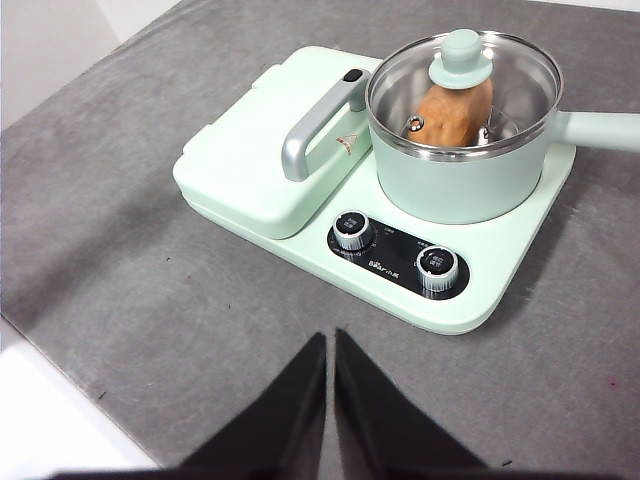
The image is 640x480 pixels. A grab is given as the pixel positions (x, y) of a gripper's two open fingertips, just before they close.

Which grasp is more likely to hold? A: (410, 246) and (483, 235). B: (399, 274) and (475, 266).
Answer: B

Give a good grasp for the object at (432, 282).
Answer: [[404, 270], [470, 273]]

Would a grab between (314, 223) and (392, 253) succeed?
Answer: Yes

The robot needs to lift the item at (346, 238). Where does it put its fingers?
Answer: [[327, 225], [381, 242]]

